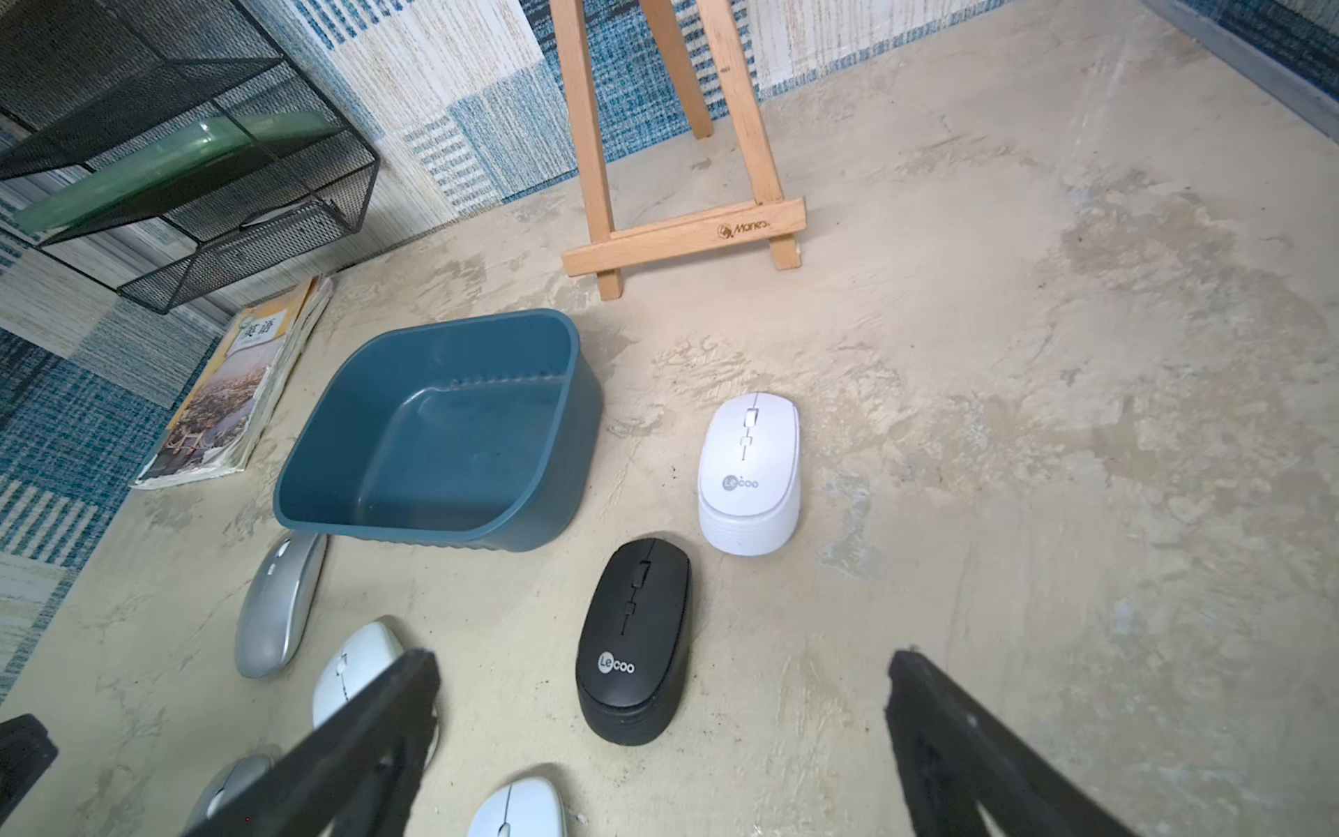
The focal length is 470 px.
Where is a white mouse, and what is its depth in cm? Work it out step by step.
Pixel: (750, 451)
Edge pixels: (749, 393), (749, 556)
Span in the image = 556 − 393 = 163 px
Physical span ≈ 9.8 cm
Distance from the camera = focal length × physical span / span in the image = 470 × 9.8 / 163 = 28.3 cm
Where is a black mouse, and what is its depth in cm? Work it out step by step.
Pixel: (634, 635)
Edge pixels: (581, 636), (687, 645)
Span in the image = √((687 − 581)² + (645 − 636)²) = 106 px
Physical span ≈ 5.9 cm
Distance from the camera = focal length × physical span / span in the image = 470 × 5.9 / 106 = 26.2 cm
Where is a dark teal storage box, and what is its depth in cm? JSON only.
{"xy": [443, 446], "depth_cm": 41.1}
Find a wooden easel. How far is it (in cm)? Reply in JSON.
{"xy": [769, 219], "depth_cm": 33.2}
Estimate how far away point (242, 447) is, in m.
0.507
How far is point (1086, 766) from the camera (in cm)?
19.0
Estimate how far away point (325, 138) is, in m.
0.543
